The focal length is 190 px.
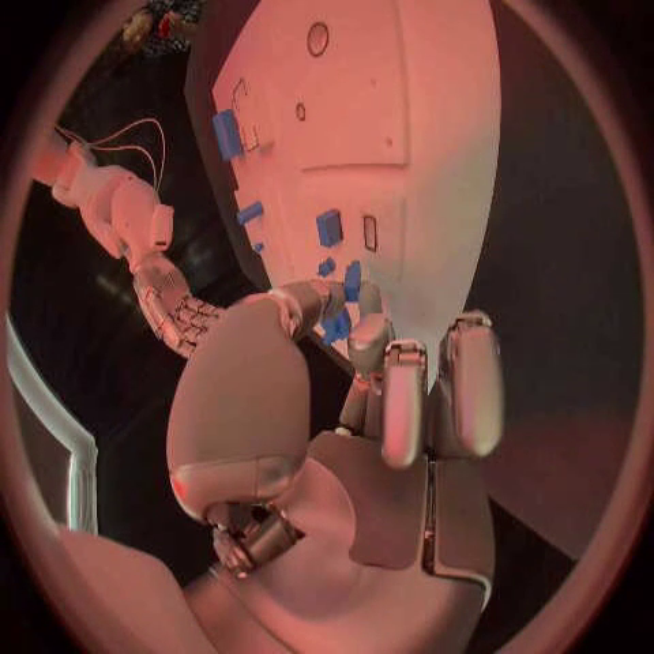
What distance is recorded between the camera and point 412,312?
147mm

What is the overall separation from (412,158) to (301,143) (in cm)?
9.8

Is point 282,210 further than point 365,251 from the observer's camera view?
Yes

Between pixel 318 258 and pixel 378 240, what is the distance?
98 millimetres

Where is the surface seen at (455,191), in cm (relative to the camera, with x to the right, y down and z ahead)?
(7.1, -5.9, 7.7)

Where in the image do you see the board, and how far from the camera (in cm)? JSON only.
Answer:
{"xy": [423, 164], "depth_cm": 8.2}

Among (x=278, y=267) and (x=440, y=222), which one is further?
(x=278, y=267)

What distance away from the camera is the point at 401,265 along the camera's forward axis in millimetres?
129

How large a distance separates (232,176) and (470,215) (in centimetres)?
39.7

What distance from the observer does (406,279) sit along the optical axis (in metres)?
0.134

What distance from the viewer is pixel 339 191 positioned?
13.5 centimetres

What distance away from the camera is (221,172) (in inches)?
13.24

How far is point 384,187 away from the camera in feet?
0.352

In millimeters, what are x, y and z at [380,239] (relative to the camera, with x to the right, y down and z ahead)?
(39, -51, 128)

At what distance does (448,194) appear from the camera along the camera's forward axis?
81mm

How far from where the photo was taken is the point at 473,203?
73mm

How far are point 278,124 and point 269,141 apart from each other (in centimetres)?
2.0

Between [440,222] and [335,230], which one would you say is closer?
[440,222]
